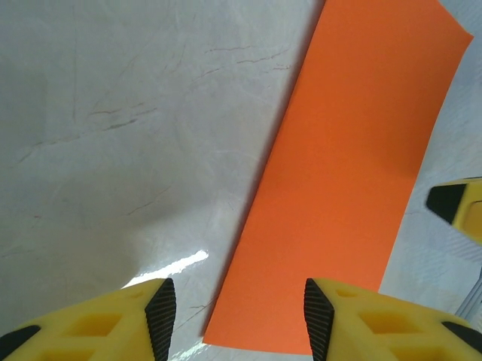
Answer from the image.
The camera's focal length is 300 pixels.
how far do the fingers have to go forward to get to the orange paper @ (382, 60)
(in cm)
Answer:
10.4 cm
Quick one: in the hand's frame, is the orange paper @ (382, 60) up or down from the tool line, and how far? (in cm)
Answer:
6.2 cm up
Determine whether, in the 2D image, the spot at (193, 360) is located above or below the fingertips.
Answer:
below
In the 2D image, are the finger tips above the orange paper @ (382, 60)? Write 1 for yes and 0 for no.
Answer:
0
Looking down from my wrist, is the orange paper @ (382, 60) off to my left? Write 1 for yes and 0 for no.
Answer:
0
